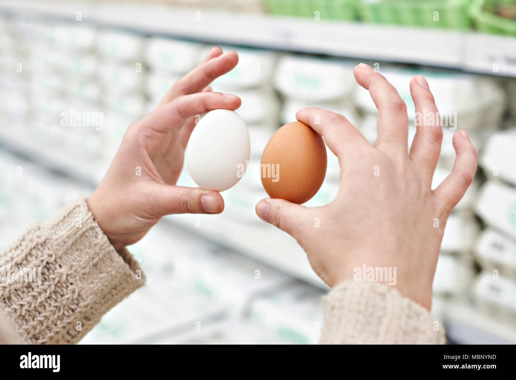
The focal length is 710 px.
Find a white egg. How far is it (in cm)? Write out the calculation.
Pixel: (218, 150)
Endpoints: (210, 189), (227, 109)
Apparent span = √((227 − 210)² + (189 − 109)²) = 82 px
Actual span ≈ 5.8 cm
Distance from the camera = focal length × actual span ÷ apparent span = 710 × 5.8 ÷ 82 = 50.2 cm
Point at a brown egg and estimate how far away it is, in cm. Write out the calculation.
Pixel: (294, 163)
Endpoints: (287, 199), (301, 122)
Apparent span = √((301 − 287)² + (199 − 122)²) = 78 px
Actual span ≈ 5.4 cm
Distance from the camera = focal length × actual span ÷ apparent span = 710 × 5.4 ÷ 78 = 49.2 cm
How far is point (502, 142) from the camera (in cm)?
60.0
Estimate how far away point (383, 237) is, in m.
0.39
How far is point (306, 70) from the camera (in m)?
0.71
